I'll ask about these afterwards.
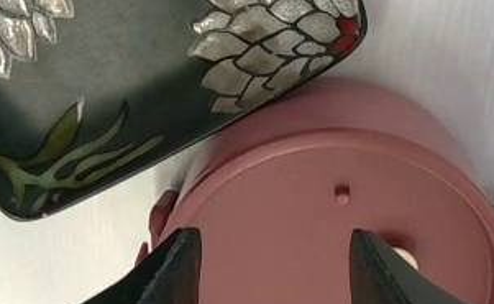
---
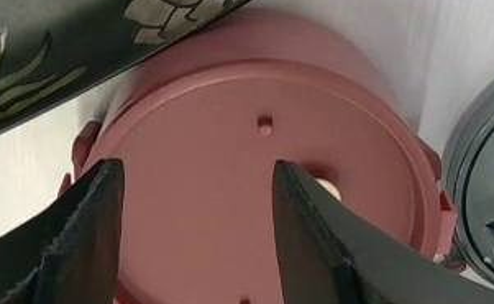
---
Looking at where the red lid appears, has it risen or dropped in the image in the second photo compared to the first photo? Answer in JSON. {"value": "risen"}
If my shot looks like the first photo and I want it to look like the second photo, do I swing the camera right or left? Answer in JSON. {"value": "right"}
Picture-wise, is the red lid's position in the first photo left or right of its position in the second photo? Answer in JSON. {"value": "right"}
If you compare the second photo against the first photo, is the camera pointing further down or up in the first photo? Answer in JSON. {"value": "up"}
